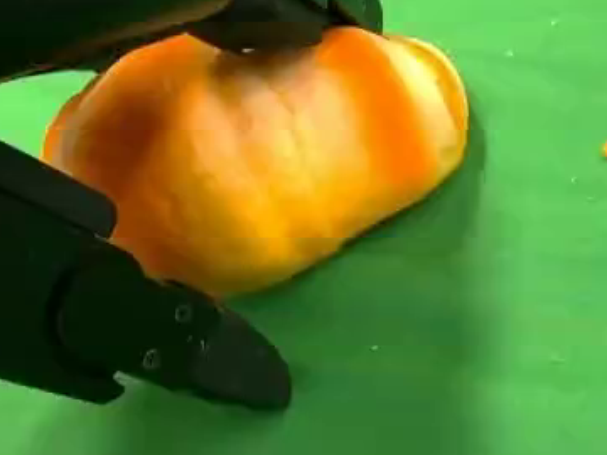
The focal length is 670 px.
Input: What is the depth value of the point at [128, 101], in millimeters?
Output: around 141 mm
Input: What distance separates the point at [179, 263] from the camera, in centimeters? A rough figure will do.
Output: around 15 cm
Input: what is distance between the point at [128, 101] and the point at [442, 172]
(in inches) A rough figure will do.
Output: around 3 in
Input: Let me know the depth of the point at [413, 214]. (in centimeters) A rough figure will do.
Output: around 16 cm
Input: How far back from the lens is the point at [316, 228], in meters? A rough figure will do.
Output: around 0.15 m
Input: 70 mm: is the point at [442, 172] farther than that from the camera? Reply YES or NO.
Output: YES
